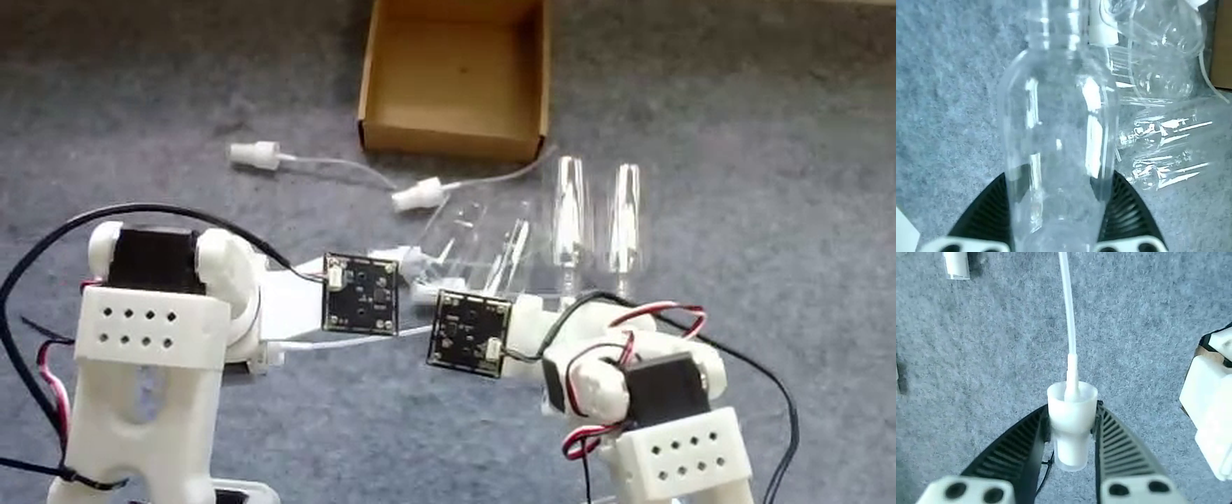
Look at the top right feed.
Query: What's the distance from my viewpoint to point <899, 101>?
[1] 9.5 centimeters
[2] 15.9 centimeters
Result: [2]
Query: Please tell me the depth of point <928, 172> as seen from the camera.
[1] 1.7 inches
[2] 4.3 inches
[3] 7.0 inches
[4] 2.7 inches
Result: [3]
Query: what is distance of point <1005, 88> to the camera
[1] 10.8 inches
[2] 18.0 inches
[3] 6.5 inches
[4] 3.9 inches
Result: [3]
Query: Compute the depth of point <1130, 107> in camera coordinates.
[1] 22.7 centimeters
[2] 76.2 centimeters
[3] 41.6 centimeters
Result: [1]
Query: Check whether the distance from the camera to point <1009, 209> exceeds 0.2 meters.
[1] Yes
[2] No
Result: [2]
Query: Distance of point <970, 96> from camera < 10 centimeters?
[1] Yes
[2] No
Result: [2]
